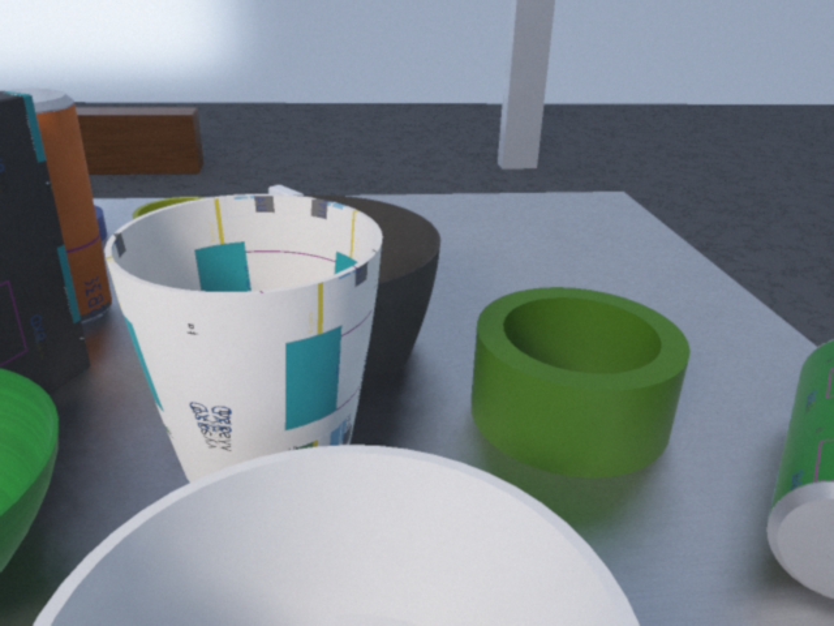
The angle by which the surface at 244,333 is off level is 85°.
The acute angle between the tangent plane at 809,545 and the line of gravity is 0°.
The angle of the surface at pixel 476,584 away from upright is 15°.
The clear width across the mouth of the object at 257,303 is 0.091 m.
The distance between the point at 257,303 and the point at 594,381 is 0.160 m.
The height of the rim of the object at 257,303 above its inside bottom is 0.113 m.
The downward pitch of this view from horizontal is 28°.
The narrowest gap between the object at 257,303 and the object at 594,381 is 0.067 m.
